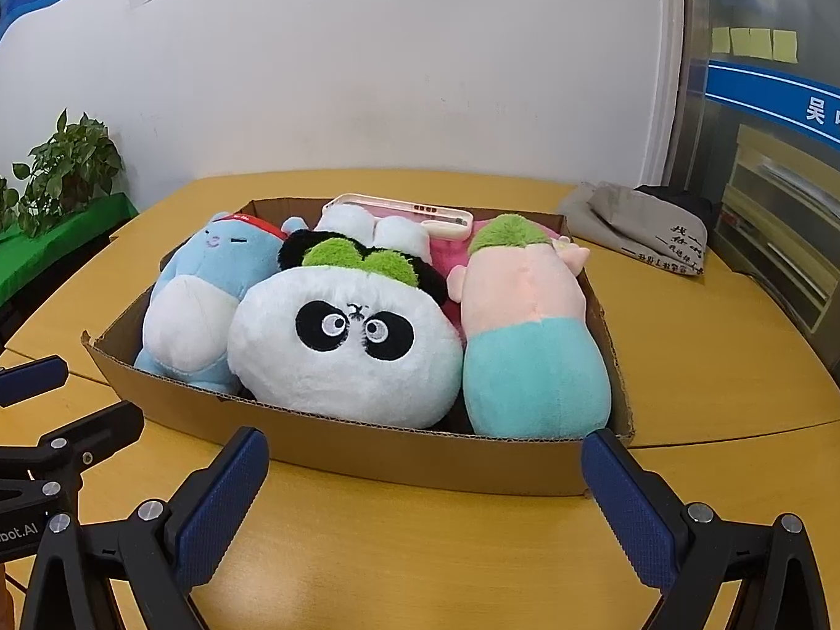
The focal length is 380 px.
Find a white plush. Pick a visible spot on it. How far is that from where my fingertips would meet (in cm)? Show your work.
Where the fingertips would meet: at (427, 423), depth ≈ 12.9 cm
White plush: at (318, 337), depth ≈ 22.8 cm
Ahead = object depth - fingertip depth = 22.8 - 12.9 = 9.9 cm
Right of the fingertips ≈ -6.6 cm
Down from the fingertips ≈ -2.5 cm
Distance = √(ahead² + right² + down²) = √(9.9² + (-6.6)² + (-2.5)²) = 12.2 cm
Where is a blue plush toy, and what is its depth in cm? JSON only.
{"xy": [198, 293], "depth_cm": 27.7}
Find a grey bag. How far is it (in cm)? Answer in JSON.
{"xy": [626, 221], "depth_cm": 61.1}
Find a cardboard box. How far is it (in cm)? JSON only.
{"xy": [445, 458], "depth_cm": 22.9}
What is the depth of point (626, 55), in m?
0.680
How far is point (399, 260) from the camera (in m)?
0.282
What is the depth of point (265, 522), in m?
0.235
